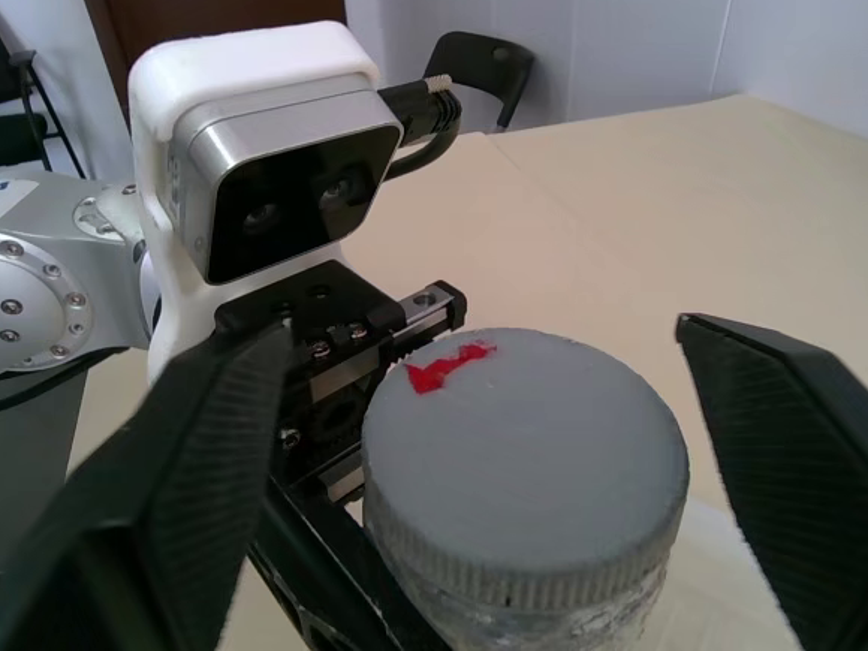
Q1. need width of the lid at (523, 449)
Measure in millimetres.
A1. 43

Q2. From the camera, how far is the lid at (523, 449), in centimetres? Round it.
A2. 8

